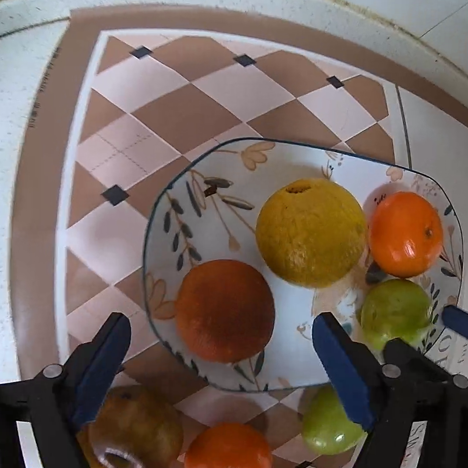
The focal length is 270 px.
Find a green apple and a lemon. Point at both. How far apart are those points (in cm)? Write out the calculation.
Green apple: pixel (329, 432), depth ≈ 14.3 cm
Lemon: pixel (310, 230), depth ≈ 11.7 cm
Gap in the image plane ≈ 14.3 cm
Depth gap = 14.3 - 11.7 = 2.6 cm
Distance = √(gap in the image plane² + depth gap²) = √(14.3² + 2.6²) = 14.5 cm
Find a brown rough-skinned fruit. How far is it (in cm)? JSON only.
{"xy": [135, 434], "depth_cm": 11.8}
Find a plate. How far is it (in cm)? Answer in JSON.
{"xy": [204, 216], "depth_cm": 16.4}
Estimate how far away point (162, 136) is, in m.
0.172
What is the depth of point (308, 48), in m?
0.190
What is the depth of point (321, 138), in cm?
18.9
